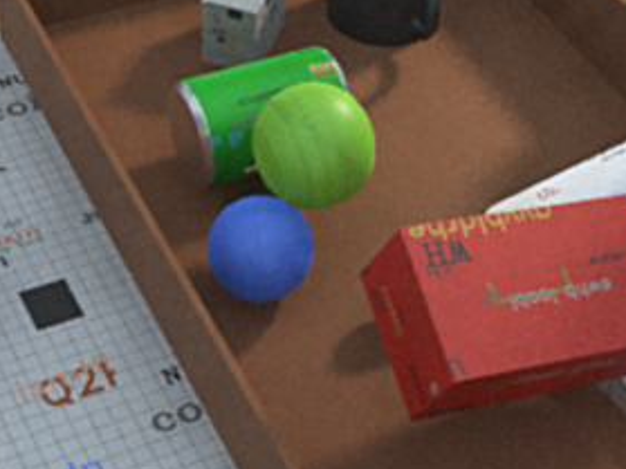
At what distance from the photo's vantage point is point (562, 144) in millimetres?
1206

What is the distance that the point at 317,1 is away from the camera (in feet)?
4.327

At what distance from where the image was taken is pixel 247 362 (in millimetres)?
1046

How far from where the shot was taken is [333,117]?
103.9 cm

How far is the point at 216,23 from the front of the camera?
1229 mm

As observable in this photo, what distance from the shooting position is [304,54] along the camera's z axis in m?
1.151

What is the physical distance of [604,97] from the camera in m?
1.247
